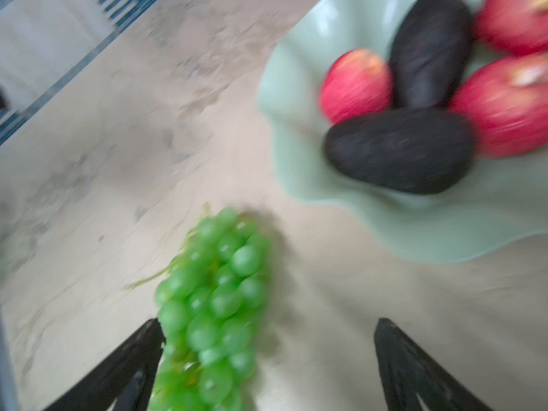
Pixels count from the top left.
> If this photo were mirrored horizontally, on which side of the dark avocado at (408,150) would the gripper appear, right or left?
right
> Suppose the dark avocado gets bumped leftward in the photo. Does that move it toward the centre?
yes
